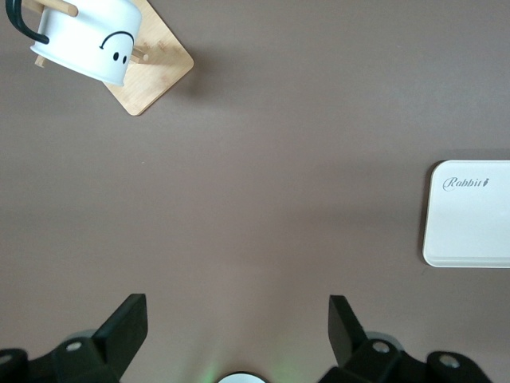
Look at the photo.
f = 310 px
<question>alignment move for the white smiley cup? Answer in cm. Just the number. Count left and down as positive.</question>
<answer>15.8, -20.3</answer>
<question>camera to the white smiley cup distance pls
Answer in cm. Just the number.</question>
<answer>31.3</answer>
